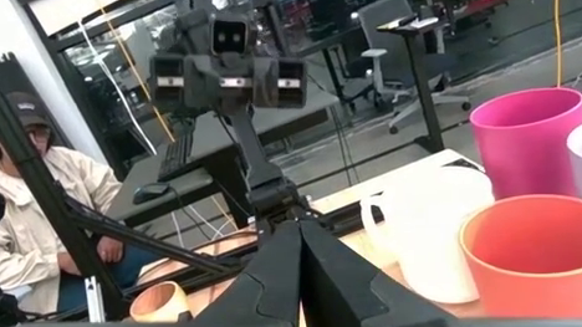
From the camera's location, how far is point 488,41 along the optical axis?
393.5cm

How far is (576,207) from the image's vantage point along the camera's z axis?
24.9 centimetres

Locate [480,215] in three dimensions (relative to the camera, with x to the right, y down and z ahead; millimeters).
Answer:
(124, 34, 271)

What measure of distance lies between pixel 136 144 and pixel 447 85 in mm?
3020

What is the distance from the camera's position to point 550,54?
4.065 m

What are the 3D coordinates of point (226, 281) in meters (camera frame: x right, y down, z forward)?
(-0.123, 0.226, 0.761)

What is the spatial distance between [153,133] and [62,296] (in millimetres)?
2440

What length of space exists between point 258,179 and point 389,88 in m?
3.156

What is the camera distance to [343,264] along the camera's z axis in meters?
0.079

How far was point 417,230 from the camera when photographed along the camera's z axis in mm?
313

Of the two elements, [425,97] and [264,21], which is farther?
[425,97]

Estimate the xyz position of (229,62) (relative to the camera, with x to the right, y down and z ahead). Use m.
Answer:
(-0.078, -0.127, 0.507)

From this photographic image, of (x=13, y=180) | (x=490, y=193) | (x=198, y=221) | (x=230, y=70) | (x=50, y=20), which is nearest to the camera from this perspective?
(x=490, y=193)

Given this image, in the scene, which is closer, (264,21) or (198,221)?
(264,21)

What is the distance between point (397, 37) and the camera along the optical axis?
3432mm

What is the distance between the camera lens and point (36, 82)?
3431 millimetres

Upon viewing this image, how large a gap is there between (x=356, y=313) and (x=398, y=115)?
3.813 metres

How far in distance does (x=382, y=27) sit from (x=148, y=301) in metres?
2.763

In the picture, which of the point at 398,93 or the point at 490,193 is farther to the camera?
the point at 398,93

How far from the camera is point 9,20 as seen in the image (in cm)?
327.6

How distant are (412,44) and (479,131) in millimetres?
2631

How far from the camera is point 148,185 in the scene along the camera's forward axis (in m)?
1.285

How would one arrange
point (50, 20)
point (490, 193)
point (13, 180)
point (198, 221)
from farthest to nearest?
point (50, 20), point (198, 221), point (13, 180), point (490, 193)
